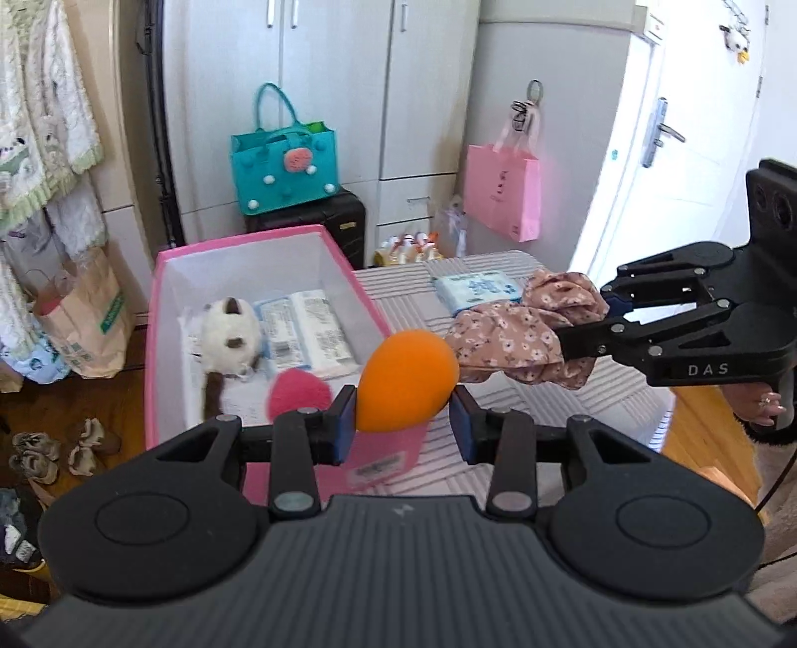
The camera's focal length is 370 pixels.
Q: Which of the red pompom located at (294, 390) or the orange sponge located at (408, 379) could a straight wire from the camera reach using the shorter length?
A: The orange sponge.
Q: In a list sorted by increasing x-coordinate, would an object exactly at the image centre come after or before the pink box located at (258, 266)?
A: After.
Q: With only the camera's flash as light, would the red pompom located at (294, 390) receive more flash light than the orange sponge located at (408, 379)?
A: No.
